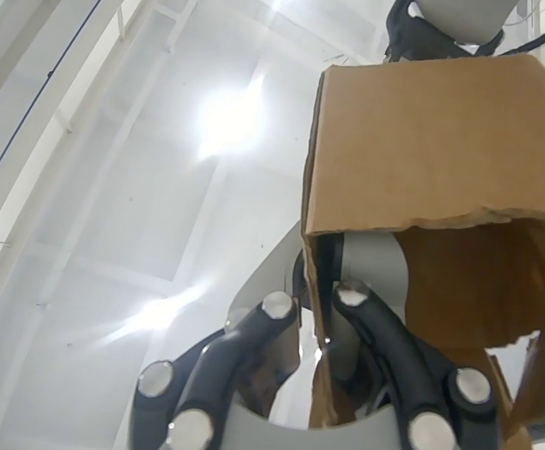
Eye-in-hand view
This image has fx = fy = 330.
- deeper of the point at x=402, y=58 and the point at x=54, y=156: The point at x=54, y=156.
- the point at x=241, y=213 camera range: 412 cm.
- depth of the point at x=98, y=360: 366 cm.
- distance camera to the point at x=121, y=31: 396 cm.
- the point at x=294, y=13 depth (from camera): 424 cm.
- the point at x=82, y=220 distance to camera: 381 cm.
